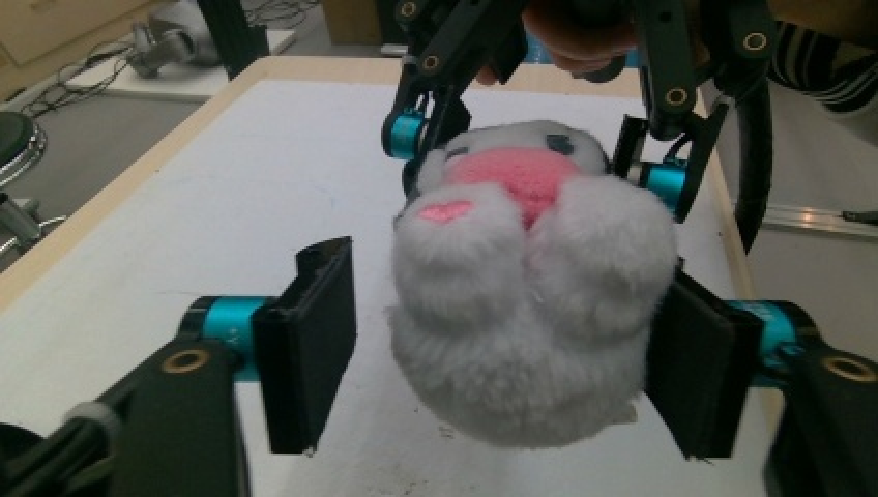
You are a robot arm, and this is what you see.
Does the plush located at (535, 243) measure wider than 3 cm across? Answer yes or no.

yes

